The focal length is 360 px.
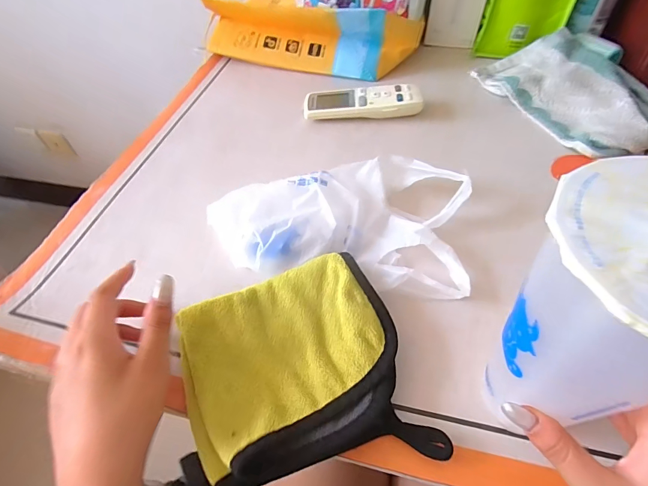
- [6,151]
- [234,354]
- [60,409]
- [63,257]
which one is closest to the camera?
[60,409]

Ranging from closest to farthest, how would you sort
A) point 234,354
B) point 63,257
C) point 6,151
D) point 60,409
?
point 60,409 → point 234,354 → point 63,257 → point 6,151

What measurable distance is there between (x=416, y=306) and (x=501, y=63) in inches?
16.99

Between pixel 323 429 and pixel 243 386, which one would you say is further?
pixel 243 386

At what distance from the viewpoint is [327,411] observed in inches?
9.55

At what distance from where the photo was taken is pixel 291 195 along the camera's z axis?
0.355 m

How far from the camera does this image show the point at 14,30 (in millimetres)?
1245

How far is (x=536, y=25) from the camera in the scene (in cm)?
51.1

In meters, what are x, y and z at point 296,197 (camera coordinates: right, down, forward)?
(-0.027, -0.045, 0.353)

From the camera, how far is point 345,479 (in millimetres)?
414

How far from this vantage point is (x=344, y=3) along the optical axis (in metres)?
0.530

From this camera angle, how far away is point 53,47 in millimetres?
1312

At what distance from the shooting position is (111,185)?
411 mm

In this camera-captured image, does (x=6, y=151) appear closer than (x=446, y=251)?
No

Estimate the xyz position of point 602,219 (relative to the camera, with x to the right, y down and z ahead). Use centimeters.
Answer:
(10.1, -0.8, 12.9)

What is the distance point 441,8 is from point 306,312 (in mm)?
549

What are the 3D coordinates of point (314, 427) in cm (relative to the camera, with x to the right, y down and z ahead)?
(-0.6, 11.8, 23.5)

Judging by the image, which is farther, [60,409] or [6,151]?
[6,151]

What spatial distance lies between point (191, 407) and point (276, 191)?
0.200 metres

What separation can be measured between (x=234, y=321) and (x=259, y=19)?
0.482 metres

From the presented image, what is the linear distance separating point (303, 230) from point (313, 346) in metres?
0.107

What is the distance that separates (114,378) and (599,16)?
2.339 ft

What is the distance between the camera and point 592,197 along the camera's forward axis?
13.5 cm
